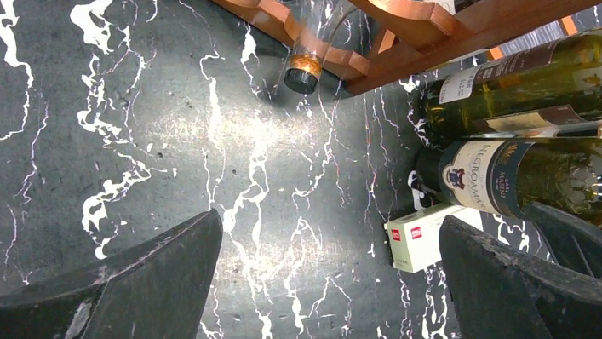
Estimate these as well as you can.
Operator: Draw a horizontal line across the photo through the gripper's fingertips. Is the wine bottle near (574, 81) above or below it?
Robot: above
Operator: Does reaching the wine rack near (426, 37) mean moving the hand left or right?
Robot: right
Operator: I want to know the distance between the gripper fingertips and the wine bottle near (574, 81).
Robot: 25.1 cm
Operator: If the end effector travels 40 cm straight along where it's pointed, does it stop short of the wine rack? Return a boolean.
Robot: false
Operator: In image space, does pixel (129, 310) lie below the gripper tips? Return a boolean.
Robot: true
